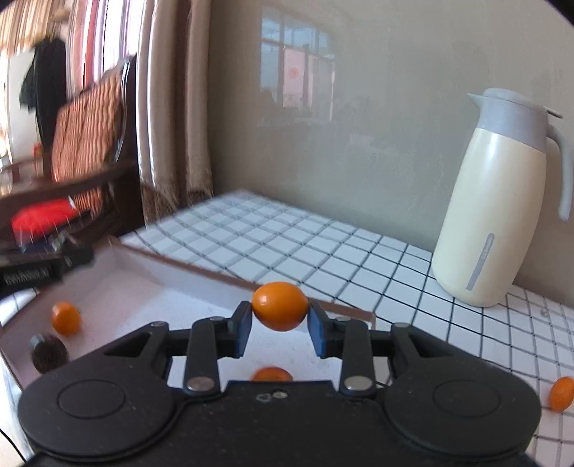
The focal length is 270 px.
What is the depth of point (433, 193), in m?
0.39
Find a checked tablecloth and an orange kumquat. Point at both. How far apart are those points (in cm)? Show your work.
Checked tablecloth: at (287, 234), depth ≈ 43.7 cm
Orange kumquat: at (279, 305), depth ≈ 13.5 cm
Gap across the image ≈ 5.0 cm
Depth gap = 43.7 - 13.5 = 30.2 cm
Total distance = √(gap across the image² + depth gap²) = √(5.0² + 30.2²) = 30.6 cm
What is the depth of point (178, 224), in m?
0.45
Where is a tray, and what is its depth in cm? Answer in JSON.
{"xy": [144, 298], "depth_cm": 28.1}
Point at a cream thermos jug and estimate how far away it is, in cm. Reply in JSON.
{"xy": [495, 216], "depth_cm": 23.2}
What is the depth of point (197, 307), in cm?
27.8
